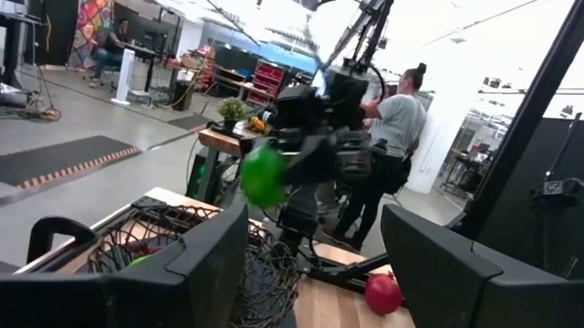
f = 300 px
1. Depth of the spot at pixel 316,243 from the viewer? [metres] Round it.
It's about 0.83 m away.
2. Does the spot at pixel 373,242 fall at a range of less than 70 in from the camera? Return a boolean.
false
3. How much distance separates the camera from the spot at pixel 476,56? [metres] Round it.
Close to 4.77 m.
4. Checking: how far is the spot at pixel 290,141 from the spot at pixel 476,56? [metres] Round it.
5.58 m
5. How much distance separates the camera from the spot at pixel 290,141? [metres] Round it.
I'd estimate 0.40 m.
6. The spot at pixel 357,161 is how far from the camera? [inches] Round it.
Looks like 16 in.
